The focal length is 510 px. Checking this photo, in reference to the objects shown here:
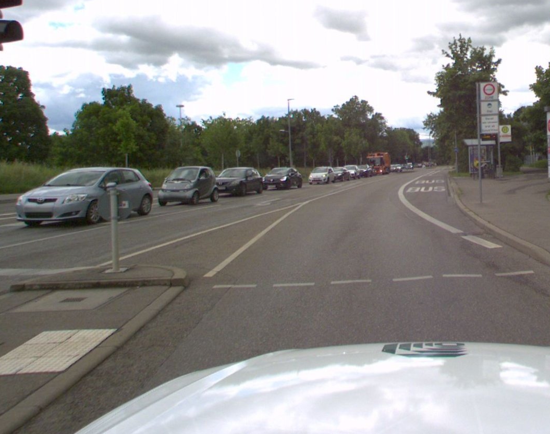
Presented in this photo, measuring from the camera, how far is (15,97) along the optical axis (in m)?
42.7

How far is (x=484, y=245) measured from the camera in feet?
27.2

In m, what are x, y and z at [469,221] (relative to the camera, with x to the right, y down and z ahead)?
(4.73, 0.18, 11.72)

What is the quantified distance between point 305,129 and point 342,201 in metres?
31.8

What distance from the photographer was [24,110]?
138 feet

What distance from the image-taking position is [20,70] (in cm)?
4362

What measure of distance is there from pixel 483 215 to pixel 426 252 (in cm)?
414

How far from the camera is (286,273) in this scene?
748cm

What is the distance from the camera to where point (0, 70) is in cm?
4271

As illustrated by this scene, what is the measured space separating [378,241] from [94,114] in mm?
45028

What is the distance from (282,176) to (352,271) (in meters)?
25.5

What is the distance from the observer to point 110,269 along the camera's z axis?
8.93 m

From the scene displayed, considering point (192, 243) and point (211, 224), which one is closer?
point (192, 243)

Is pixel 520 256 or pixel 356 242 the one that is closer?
pixel 520 256

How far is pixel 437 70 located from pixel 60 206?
33032 millimetres

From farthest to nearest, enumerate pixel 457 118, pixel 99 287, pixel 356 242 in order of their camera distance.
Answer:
pixel 457 118
pixel 356 242
pixel 99 287

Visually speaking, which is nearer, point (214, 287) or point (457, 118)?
point (214, 287)

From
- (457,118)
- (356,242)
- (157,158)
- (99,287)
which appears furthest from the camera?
(157,158)

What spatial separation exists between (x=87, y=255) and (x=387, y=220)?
21.6 ft

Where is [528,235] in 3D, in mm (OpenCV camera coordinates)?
(4453, 398, 8234)

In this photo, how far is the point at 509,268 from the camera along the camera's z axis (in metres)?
6.57

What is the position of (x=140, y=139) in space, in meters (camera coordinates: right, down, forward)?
(-11.21, -6.99, 49.69)

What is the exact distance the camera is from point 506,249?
778 centimetres
